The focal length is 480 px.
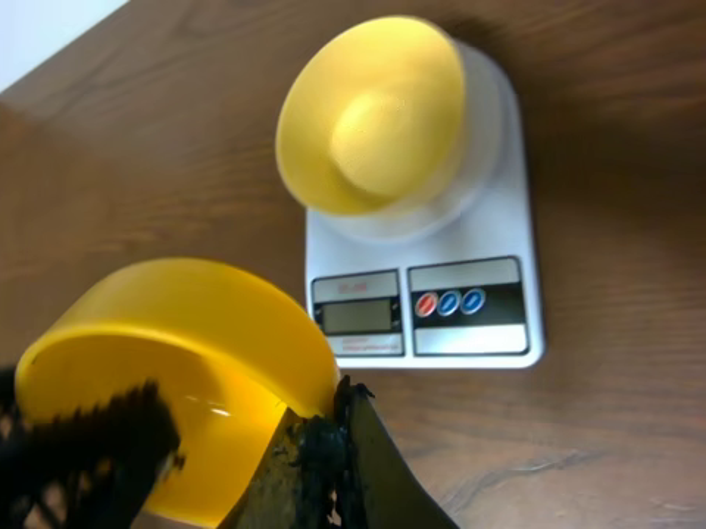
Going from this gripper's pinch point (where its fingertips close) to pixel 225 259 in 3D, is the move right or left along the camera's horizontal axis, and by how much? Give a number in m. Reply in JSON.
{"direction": "left", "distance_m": 0.105}

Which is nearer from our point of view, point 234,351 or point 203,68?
point 234,351

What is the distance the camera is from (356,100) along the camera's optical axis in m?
0.318

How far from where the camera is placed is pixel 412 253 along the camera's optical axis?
0.997 feet

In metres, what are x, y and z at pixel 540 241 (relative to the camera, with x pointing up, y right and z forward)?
(0.014, 0.110, 0.290)

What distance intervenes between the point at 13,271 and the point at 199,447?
63.9cm

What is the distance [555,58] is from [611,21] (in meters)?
0.034

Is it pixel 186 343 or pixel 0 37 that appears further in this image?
pixel 0 37

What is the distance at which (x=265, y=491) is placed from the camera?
0.213 feet

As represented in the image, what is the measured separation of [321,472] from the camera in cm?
7.0

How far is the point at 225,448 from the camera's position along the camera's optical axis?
0.138 metres

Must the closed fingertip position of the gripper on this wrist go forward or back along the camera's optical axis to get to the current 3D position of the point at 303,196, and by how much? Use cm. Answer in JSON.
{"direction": "forward", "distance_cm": 18.5}

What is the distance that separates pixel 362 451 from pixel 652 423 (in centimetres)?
23.4

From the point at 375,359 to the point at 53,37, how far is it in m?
0.694

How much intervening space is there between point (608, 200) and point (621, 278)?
0.146ft

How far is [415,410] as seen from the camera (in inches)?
12.05

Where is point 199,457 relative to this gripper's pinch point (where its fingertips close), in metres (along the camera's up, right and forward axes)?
(-0.023, -0.037, 0.042)

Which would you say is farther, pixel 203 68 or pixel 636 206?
pixel 203 68

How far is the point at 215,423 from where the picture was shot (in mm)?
141

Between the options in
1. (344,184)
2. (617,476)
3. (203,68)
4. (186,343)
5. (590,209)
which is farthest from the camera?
(203,68)

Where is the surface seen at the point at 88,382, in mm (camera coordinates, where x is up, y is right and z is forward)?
(-32, -72, 124)

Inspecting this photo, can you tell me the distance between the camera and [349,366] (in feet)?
1.048

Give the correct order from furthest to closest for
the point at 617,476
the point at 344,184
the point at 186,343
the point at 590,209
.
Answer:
the point at 344,184 > the point at 590,209 > the point at 617,476 > the point at 186,343

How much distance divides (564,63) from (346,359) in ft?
0.760

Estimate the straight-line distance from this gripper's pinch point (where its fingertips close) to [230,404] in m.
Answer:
0.055

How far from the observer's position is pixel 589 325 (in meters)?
0.269

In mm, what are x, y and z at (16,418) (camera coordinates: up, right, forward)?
(-40, -86, 115)
